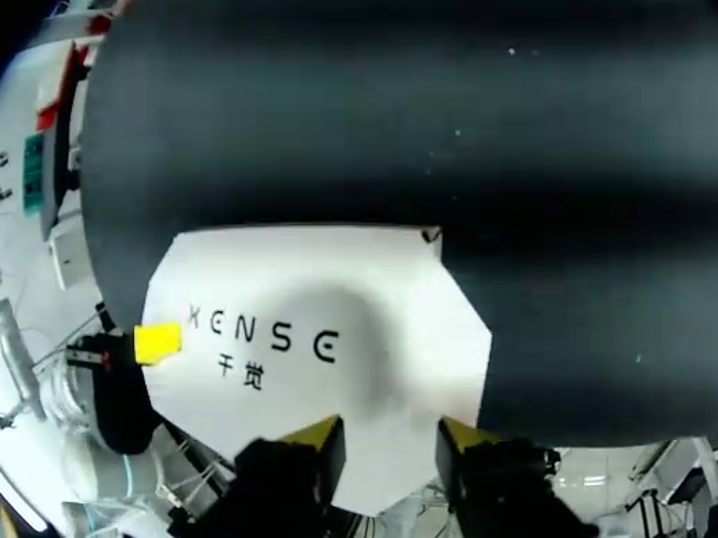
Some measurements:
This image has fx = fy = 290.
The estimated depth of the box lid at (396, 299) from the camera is 5 inches.
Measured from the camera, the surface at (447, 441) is 3 inches away.
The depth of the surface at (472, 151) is 6 inches.
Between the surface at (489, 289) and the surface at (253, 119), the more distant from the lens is the surface at (253, 119).
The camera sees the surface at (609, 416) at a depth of 6 inches.
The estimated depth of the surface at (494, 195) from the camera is 6 inches.
